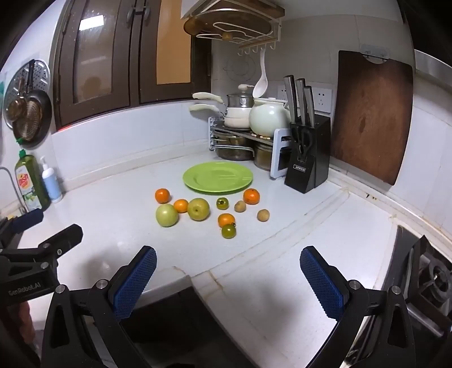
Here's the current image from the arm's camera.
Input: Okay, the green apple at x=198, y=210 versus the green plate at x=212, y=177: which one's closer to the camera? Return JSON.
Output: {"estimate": "green apple"}
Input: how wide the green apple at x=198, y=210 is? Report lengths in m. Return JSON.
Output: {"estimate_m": 0.05}
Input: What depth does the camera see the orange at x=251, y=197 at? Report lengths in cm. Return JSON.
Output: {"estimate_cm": 43}
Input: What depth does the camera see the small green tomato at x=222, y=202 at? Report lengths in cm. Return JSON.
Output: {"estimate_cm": 42}
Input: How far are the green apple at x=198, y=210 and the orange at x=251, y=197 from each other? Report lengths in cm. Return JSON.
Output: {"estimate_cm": 14}
